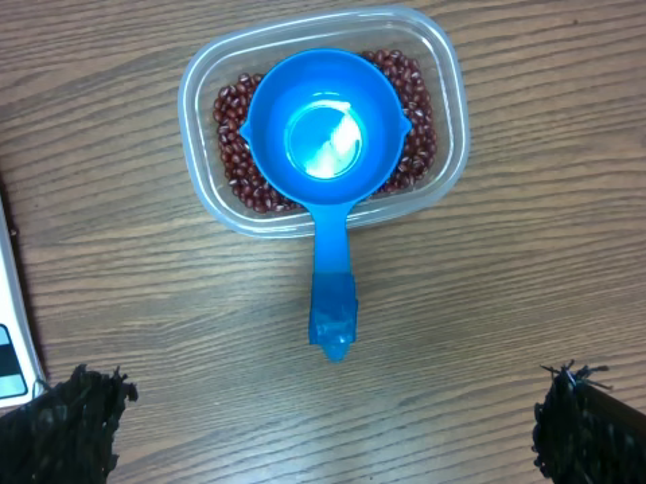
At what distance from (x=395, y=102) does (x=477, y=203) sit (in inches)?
4.69

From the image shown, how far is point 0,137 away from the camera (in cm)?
31.1

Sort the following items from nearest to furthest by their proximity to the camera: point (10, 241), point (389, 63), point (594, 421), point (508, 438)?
point (594, 421), point (389, 63), point (10, 241), point (508, 438)

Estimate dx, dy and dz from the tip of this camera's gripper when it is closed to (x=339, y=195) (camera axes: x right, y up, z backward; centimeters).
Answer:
(0.7, 6.1, -15.6)

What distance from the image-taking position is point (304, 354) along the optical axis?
32.6 cm

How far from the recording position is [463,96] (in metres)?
0.24

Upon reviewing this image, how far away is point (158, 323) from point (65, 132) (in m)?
0.15

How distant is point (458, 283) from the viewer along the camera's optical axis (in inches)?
12.67

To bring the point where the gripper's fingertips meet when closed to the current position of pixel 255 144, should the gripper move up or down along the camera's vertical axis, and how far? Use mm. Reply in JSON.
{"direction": "up", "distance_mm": 88}

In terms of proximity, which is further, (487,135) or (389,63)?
(487,135)

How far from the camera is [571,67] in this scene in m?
0.31

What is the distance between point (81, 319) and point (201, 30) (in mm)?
225

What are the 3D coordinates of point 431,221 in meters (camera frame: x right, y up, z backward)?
(0.080, 0.015, -0.318)

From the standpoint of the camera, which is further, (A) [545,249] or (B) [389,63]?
(A) [545,249]

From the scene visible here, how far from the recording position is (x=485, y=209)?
1.041 ft

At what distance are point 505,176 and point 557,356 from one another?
0.473ft

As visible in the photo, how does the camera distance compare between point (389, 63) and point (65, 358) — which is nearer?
point (389, 63)

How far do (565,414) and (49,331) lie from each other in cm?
34.6

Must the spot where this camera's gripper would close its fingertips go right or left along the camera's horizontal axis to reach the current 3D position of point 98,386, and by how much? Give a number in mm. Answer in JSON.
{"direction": "left", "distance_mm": 47}

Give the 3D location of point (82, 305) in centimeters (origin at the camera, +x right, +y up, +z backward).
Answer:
(-17.5, -4.7, -32.2)

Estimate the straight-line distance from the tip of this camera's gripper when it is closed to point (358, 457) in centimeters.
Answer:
27.4

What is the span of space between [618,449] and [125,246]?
0.32 metres

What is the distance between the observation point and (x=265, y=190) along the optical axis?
0.28 m

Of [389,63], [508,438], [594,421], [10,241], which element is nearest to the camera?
[594,421]

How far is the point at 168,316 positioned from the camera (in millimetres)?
323

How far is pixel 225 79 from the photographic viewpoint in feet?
0.86

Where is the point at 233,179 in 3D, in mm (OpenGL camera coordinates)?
(-55, 39, -271)
